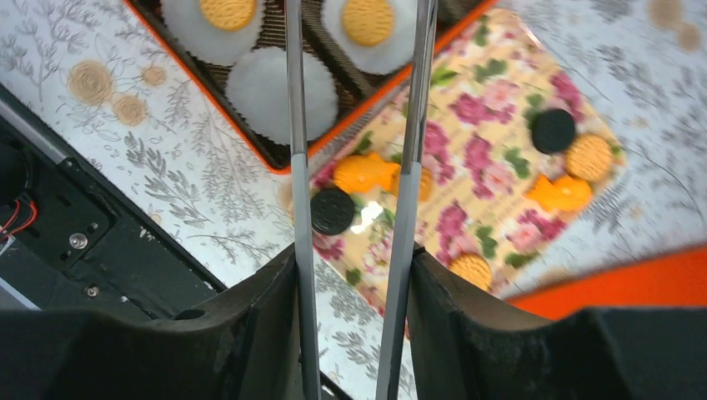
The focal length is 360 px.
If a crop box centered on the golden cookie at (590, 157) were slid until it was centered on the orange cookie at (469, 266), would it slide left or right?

left

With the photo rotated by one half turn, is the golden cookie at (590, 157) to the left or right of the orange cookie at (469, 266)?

left

